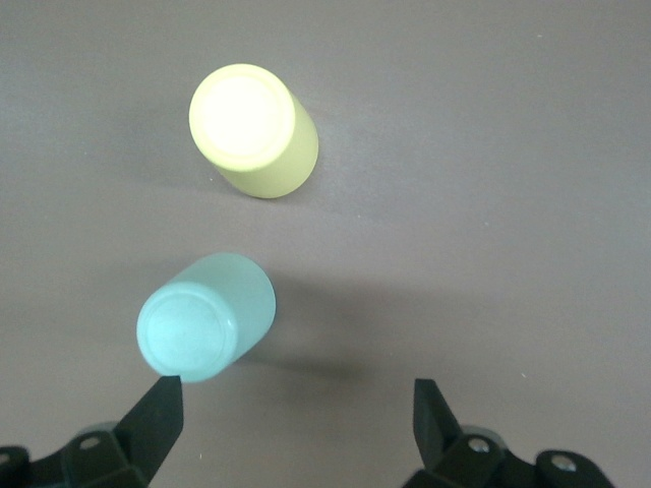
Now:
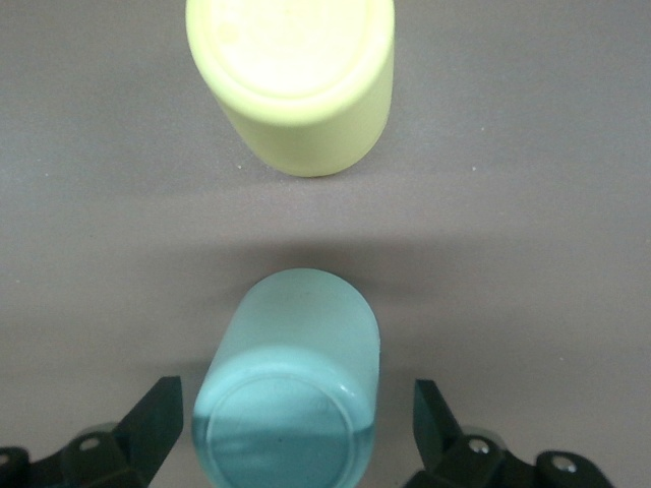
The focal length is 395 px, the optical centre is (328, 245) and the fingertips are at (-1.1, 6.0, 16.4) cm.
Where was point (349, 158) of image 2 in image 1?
[279, 191]
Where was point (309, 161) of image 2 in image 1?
[252, 189]
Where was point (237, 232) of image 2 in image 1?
[200, 220]
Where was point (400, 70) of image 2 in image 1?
[325, 145]
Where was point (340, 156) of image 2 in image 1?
[269, 189]
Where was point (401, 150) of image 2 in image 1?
[316, 194]
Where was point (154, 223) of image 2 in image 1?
[147, 201]
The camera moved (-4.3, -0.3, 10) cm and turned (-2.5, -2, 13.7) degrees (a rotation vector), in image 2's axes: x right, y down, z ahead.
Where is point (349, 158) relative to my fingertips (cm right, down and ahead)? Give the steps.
In image 1: (279, 191)
Lens distortion: small
Without the rotation = (279, 191) rotated by (2.5, 2, -13.7) degrees = (279, 185)
Shift in x = 279 − 349 = -70 px
Pixels from centre = 279 − 328 = -49 px
Depth = (focal length × move right − pixels from centre × move ahead) / shift = (395 × (-4.3) − (-49) × 10) / (-70) = (-1698.5 − (-490)) / (-70) = -1208.5 / (-70) = 17.3 cm
Right of the camera = (x − centre x) × depth / focal length = (349 − 328) × 17.3 / 395 = 0.9 cm
Down from the camera = (y − centre y) × depth / focal length = (158 − 245) × 17.3 / 395 = -3.8 cm
From the fingertips = (right, down, depth) − fingertips = (0.9, -3.8, 17.3) − (-1.1, 6.0, 16.4) = (2.0, -9.8, 0.9) cm
If I closed now, would that point be between the fingertips? no
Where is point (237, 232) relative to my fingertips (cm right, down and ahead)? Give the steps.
In image 1: (200, 220)
Lens distortion: small
Without the rotation = (200, 220) rotated by (2.5, 2, -13.7) degrees = (210, 232)
Shift in x = 210 − 237 = -27 px
Pixels from centre = 210 − 328 = -118 px
Depth = (focal length × move right − pixels from centre × move ahead) / shift = (395 × (-4.3) − (-118) × 10) / (-27) = (-1698.5 − (-1180)) / (-27) = -518.5 / (-27) = 19.2 cm
Right of the camera = (x − centre x) × depth / focal length = (237 − 328) × 19.2 / 395 = -4.4 cm
Down from the camera = (y − centre y) × depth / focal length = (232 − 245) × 19.2 / 395 = -0.6 cm
From the fingertips = (right, down, depth) − fingertips = (-4.4, -0.6, 19.2) − (-1.1, 6.0, 16.4) = (-3.3, -6.6, 2.8) cm
If I closed now, would that point be between the fingertips? no
